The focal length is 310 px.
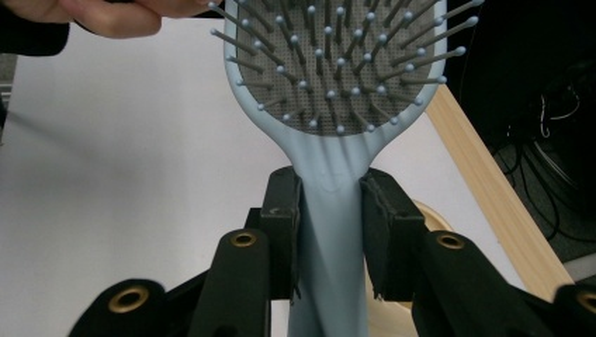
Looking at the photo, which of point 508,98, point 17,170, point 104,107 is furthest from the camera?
point 508,98

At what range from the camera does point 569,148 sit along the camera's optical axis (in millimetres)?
1382

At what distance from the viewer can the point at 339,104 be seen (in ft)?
0.290

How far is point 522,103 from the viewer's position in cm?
117.6

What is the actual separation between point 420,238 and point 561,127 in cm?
173.1

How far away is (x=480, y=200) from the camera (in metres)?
0.403

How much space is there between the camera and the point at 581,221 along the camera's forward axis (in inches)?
52.23

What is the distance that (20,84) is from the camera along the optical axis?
33.0cm

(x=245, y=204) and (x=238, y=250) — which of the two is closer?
(x=238, y=250)

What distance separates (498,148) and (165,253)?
1.605 metres

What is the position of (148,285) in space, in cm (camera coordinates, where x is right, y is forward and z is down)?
(-2.8, 5.7, 2.2)

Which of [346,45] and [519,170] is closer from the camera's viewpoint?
[346,45]

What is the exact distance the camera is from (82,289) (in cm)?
24.9

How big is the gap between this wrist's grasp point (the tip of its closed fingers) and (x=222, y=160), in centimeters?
24.3

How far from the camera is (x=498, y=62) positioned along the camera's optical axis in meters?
1.207

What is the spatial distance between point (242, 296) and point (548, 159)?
1841 millimetres

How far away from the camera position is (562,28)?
39.55 inches

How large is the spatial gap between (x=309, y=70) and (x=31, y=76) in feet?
1.306

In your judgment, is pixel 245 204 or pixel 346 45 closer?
pixel 346 45

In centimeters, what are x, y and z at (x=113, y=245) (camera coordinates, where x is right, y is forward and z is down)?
(-16.4, 27.1, 6.8)

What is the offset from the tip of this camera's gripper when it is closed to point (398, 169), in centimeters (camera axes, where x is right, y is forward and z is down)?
(11.7, 27.0, -0.6)

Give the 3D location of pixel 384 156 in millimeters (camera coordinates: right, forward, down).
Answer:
(110, 388, -15)

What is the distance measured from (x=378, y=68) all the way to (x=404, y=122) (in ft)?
0.058

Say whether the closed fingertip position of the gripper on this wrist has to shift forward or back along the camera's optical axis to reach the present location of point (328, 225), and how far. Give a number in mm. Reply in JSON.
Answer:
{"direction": "back", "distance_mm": 28}

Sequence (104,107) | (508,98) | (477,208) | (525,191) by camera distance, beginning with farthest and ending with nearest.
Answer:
(525,191) → (508,98) → (477,208) → (104,107)

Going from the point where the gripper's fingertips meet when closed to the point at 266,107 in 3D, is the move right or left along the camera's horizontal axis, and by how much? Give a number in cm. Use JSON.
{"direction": "left", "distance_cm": 1.8}

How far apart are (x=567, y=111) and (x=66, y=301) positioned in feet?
5.693
